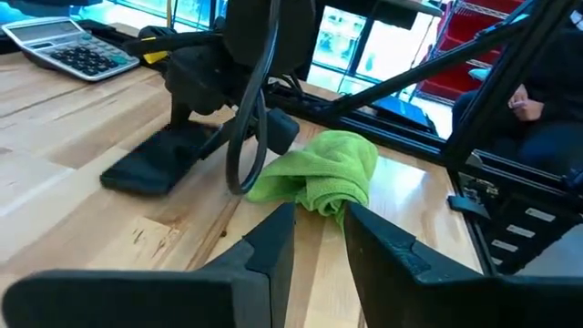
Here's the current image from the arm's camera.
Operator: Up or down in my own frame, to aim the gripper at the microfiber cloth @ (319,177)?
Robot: down
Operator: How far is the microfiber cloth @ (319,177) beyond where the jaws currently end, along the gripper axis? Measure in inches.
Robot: 7.8 in
